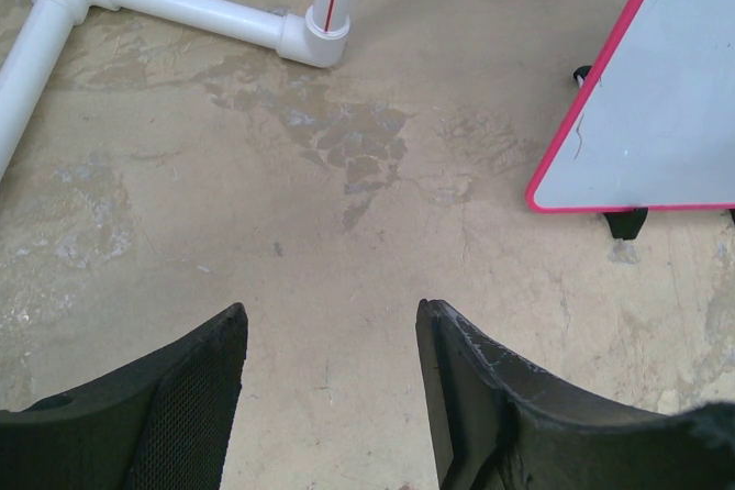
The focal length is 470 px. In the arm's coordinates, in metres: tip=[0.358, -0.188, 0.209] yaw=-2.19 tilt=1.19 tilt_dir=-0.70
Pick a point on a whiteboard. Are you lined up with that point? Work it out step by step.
Whiteboard: at (692, 127)
Going straight down, the gripper lands at: (291, 355)
Offset right in the image: about 0.273 m
Offset up in the image: about 0.159 m
Image right, in the arm's axes = (cos(yaw), sin(yaw)) = (cos(-2.19), sin(-2.19)) = (-0.580, -0.814)
Image up, in the arm's axes = (-sin(yaw), cos(yaw)) = (0.814, -0.580)
Move = offset right * image right + offset up * image up = 0.273 * (-0.580, -0.814) + 0.159 * (0.814, -0.580) = (-0.029, -0.314) m
New position = tip + move = (0.358, -0.188) + (-0.029, -0.314) = (0.329, -0.502) m
Distance to move = sqrt((-0.029)^2 + (-0.314)^2) = 0.315 m
Lined up (within 0.02 m)? 0.315 >= 0.02, so no
